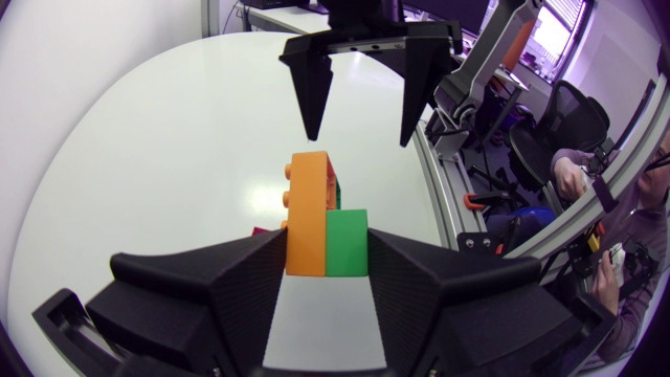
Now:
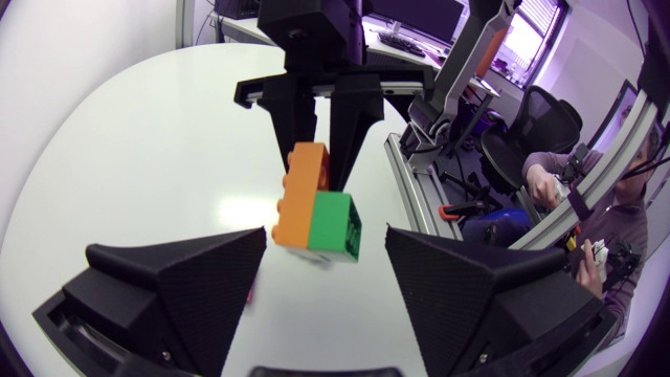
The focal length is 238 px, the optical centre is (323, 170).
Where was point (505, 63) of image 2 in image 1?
[533, 57]
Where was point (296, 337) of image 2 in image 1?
[310, 320]
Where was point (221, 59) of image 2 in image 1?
[249, 47]
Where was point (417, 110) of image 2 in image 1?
[442, 92]
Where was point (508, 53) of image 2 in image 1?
[536, 48]
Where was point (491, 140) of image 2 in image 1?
[519, 135]
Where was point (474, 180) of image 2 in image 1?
[502, 176]
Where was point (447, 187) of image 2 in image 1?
[474, 181]
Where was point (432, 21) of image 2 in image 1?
[460, 12]
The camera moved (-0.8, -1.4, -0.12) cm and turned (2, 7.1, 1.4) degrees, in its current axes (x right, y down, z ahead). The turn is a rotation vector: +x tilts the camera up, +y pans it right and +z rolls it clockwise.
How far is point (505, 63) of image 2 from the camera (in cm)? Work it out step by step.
Match in image 1: (533, 57)
Lens distortion: too large to triangulate
Depth by eye ≈ 205.6 cm
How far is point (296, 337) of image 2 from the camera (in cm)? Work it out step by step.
Match in image 1: (310, 320)
Lens distortion: too large to triangulate
Depth by eye ≈ 23.8 cm
